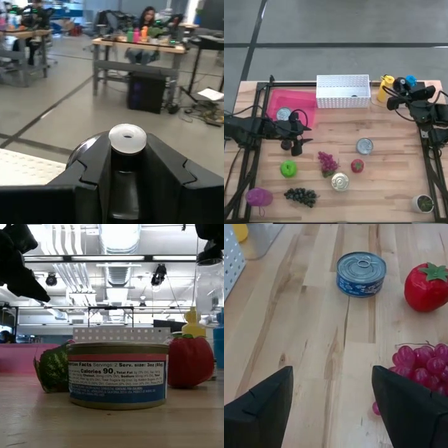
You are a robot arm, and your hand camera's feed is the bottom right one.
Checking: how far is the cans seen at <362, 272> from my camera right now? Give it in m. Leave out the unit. 0.326
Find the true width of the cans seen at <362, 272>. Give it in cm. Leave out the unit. 7.8
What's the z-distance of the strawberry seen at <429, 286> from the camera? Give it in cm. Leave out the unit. 27.5
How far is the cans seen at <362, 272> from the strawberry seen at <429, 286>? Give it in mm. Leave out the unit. 102
